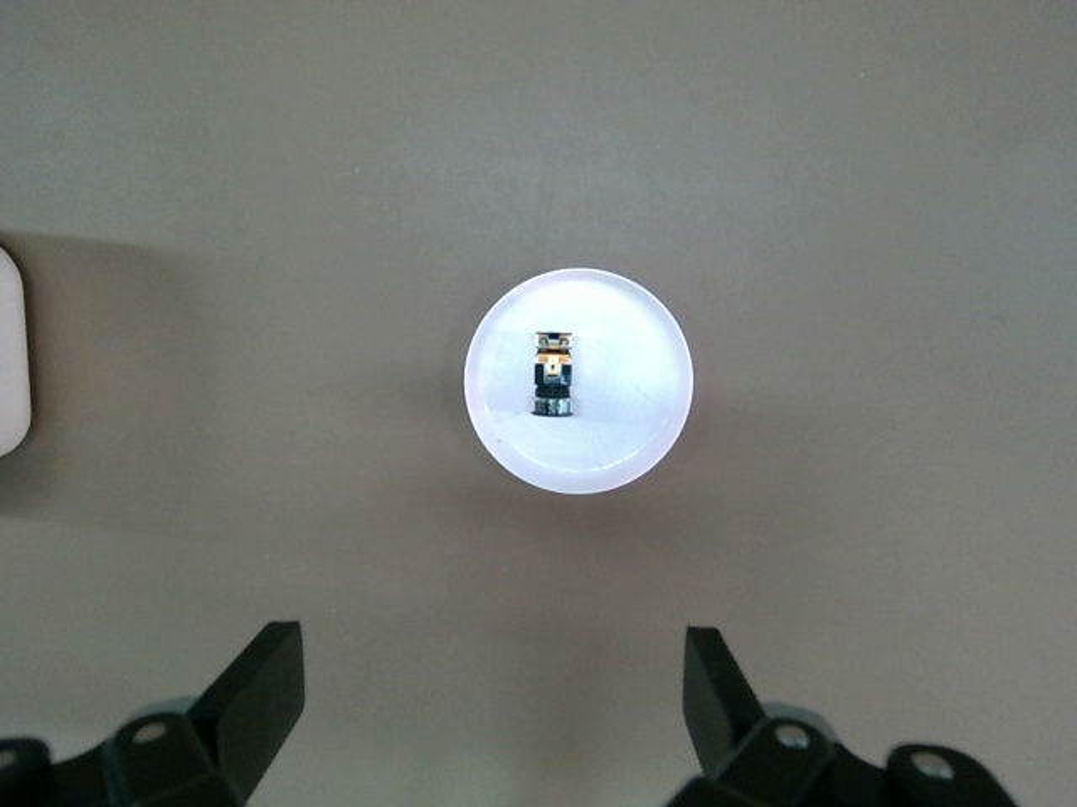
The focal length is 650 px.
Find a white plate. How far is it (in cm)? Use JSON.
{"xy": [630, 348], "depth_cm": 53.3}
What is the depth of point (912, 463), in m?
0.543
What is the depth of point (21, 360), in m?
0.558
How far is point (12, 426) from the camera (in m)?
0.558
